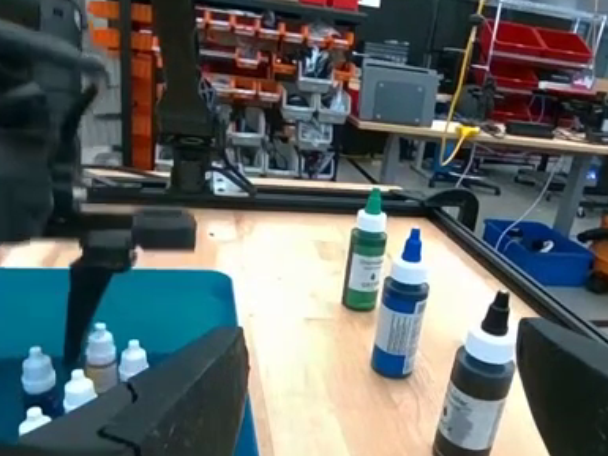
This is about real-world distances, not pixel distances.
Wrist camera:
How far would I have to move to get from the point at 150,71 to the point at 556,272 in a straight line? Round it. Around 2.2m.
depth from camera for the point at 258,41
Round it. Around 2.1m.
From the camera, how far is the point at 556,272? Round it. Around 2.5m.
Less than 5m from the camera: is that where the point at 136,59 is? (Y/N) Y.
